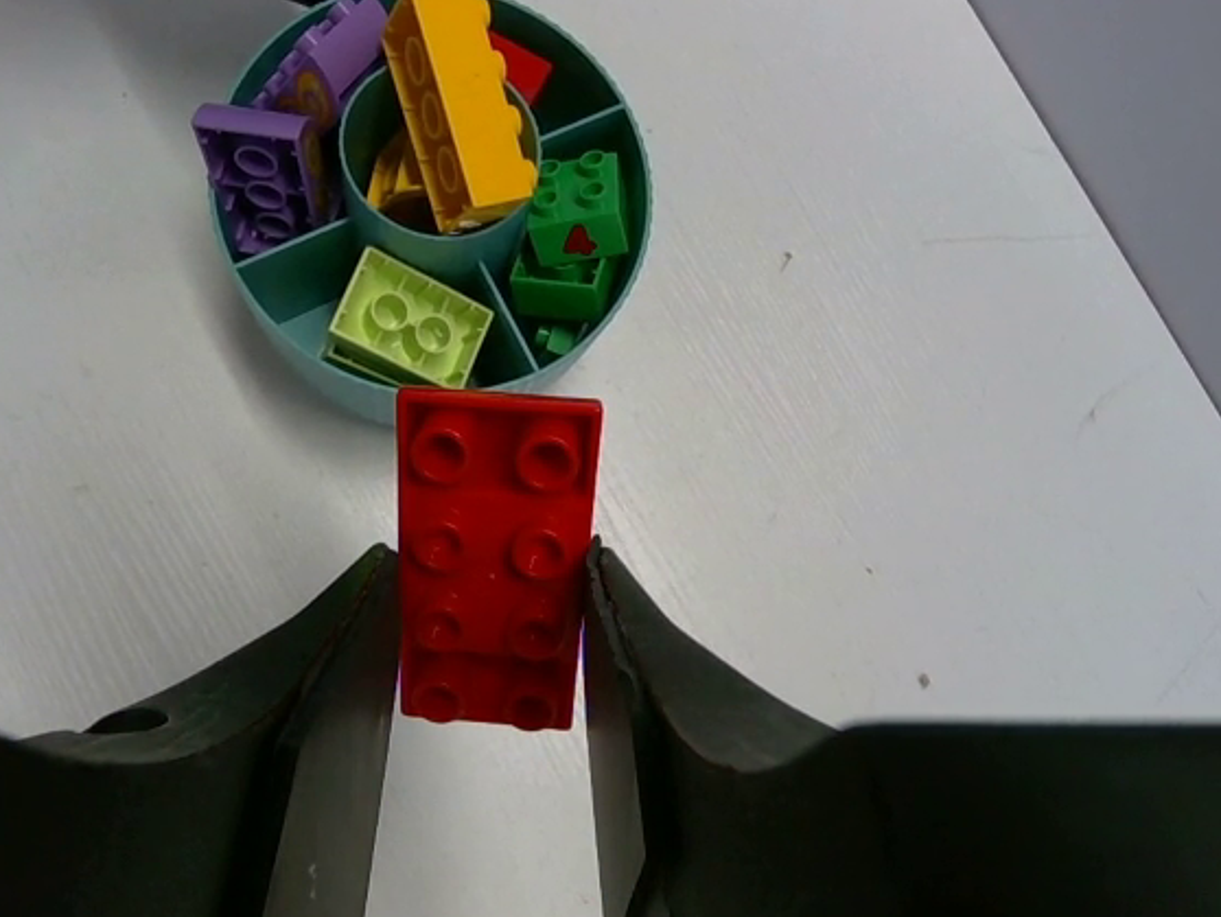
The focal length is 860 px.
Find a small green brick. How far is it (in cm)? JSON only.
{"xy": [576, 209], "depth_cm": 28.9}
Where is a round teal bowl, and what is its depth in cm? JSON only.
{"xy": [294, 283], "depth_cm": 30.7}
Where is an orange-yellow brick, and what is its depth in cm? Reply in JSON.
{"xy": [445, 64], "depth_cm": 23.4}
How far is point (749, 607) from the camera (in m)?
0.382
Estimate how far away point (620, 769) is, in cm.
9.1
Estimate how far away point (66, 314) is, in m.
0.354
